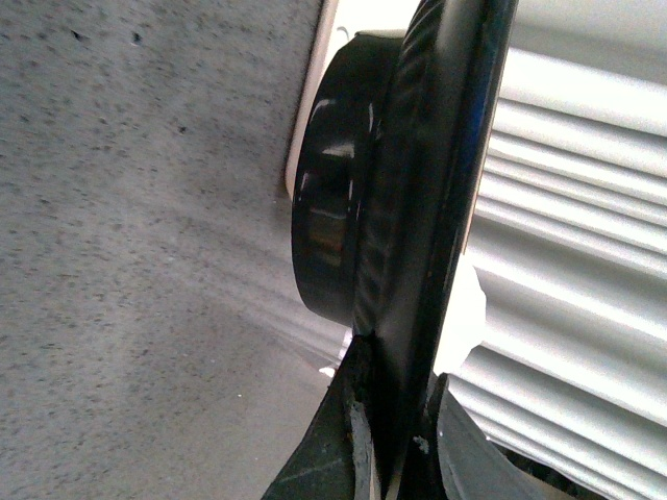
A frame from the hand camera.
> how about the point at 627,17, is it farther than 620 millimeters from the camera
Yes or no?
No
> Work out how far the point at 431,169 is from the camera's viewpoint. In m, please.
0.066 meters
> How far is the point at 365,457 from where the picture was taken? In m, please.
0.063 meters
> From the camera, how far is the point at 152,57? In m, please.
0.152 meters
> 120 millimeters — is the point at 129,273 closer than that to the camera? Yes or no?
No
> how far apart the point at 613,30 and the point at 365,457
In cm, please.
57.6 centimeters
